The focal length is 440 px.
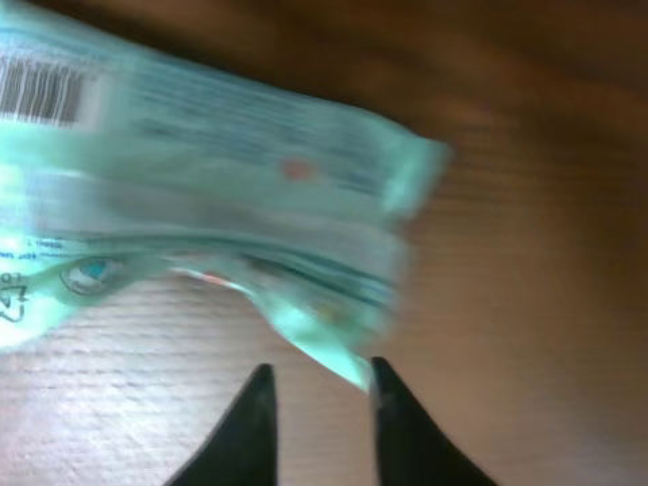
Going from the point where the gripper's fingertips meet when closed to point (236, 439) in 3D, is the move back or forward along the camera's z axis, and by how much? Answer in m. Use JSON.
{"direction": "back", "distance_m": 0.030}

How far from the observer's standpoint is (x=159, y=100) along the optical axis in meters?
0.119

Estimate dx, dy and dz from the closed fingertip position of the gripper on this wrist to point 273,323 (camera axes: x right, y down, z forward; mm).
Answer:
(-14, -8, 52)

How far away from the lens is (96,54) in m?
0.111

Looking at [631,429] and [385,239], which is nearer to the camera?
[385,239]

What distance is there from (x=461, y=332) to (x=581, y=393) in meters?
0.074

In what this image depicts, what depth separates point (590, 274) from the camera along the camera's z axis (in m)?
0.184

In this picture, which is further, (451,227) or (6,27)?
(451,227)

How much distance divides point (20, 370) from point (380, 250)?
0.385 ft

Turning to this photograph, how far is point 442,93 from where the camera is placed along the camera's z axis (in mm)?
148

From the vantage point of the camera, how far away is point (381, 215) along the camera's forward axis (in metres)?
0.150

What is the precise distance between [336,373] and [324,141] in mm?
81

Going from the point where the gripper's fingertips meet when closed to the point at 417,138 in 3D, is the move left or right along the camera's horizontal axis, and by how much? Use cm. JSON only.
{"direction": "right", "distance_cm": 3.4}

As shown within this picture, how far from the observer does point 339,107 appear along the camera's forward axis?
13.7cm

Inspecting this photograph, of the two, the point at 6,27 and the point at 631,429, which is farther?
the point at 631,429

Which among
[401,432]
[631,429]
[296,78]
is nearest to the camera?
[401,432]

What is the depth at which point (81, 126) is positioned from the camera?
0.113 meters

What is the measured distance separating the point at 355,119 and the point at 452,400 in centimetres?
11.6

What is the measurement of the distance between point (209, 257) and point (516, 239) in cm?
11.4

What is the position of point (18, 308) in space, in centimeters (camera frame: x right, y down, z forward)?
(-8.3, 1.8, 11.6)

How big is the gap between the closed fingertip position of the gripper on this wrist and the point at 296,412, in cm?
6.7

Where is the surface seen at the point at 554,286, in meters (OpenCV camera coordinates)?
(0.093, 0.018, 0.179)

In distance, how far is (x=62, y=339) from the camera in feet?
0.420

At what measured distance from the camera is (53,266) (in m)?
0.115

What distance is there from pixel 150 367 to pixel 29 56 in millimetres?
93

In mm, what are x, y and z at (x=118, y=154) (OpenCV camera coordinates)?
(-56, -24, 118)

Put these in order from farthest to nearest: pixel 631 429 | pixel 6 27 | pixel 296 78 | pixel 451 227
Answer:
pixel 631 429
pixel 451 227
pixel 296 78
pixel 6 27
